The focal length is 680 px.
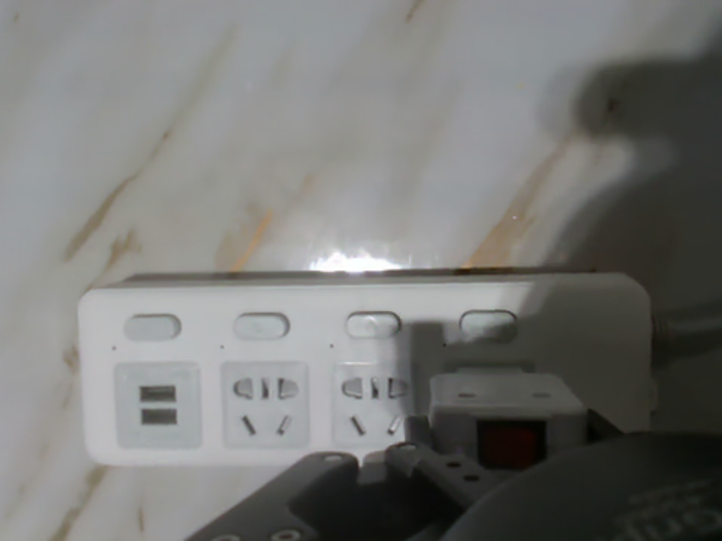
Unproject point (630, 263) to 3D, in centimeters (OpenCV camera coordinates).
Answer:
(10.7, -0.3, 26.6)

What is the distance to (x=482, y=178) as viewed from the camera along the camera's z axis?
0.893ft

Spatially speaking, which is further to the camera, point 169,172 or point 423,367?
point 169,172

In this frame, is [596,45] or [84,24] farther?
[84,24]

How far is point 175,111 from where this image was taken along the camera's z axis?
11.37 inches

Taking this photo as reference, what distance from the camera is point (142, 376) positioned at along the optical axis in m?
0.264

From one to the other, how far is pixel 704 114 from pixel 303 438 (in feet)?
0.647

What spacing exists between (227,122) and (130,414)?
0.405 ft

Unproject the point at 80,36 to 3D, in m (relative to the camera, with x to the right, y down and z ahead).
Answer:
(-0.118, -0.098, 0.292)

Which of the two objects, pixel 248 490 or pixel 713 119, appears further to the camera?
pixel 248 490

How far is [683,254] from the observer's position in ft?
0.864

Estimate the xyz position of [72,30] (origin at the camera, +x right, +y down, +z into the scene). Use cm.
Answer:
(-12.1, -10.1, 29.2)

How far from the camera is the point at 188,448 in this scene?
0.265 metres

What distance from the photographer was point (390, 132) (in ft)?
0.906

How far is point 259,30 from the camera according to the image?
28.1 cm

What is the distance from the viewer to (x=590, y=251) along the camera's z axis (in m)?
0.268

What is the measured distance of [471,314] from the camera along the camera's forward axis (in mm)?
245

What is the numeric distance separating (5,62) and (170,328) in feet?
0.464

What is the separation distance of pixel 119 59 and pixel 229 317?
0.123 m

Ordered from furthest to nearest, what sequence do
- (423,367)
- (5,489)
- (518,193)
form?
(5,489), (518,193), (423,367)

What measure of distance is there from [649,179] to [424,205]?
88mm

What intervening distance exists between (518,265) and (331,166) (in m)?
0.086

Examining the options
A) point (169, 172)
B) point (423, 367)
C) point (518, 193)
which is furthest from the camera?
point (169, 172)
